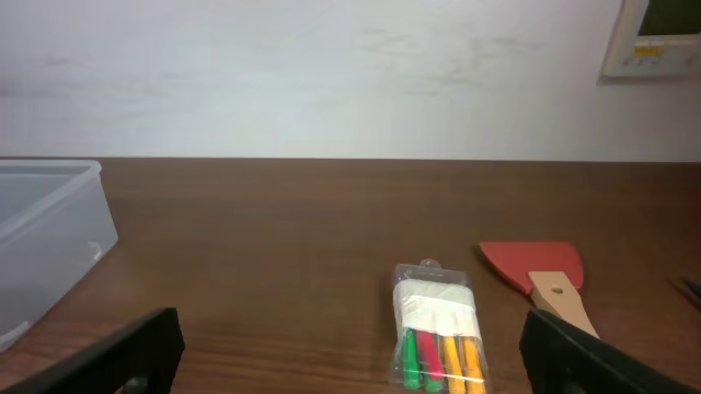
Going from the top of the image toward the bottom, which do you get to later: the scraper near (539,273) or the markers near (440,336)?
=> the markers
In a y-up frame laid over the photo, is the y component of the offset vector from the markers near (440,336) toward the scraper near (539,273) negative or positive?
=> positive
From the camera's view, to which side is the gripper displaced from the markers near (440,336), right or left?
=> left
